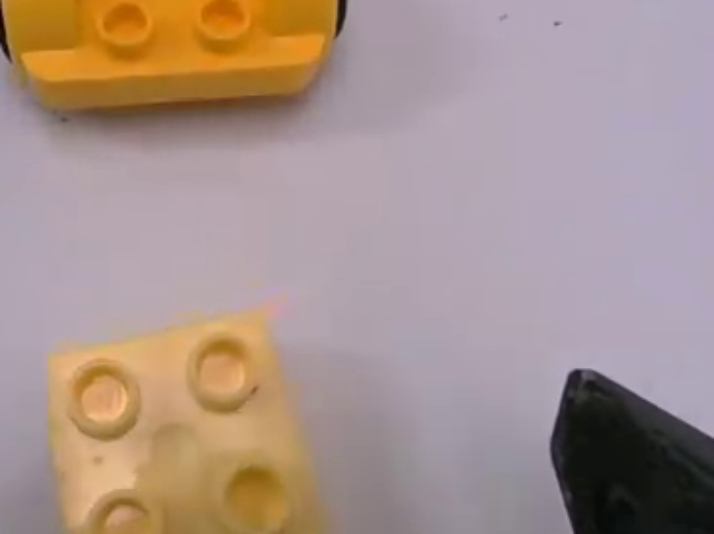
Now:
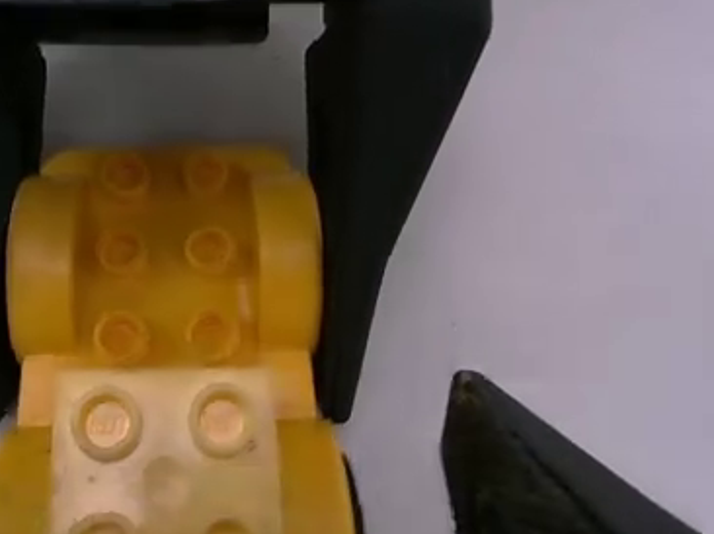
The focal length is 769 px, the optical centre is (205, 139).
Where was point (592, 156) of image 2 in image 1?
out of view
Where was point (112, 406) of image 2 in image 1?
moved
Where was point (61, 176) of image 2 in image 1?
moved
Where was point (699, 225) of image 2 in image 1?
out of view
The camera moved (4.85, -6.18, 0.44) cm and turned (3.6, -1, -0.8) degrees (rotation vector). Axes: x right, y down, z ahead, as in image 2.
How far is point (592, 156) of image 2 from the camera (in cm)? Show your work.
Match in image 1: out of view, so can't triangulate
Estimated depth ≈ 17.9 cm
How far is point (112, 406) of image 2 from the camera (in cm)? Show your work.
Match in image 1: it moved, so can't triangulate
Estimated depth ≈ 11.0 cm
